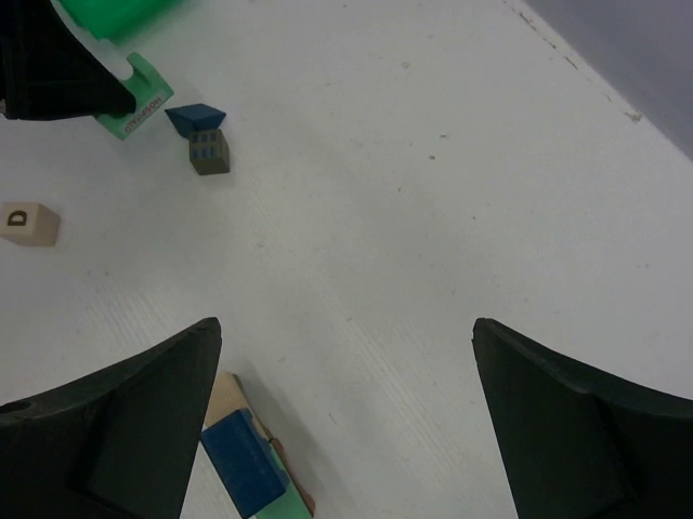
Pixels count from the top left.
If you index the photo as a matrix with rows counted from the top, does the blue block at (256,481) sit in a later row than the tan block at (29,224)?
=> yes
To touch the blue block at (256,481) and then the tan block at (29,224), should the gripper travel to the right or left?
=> left
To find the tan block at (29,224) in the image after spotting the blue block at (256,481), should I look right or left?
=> left
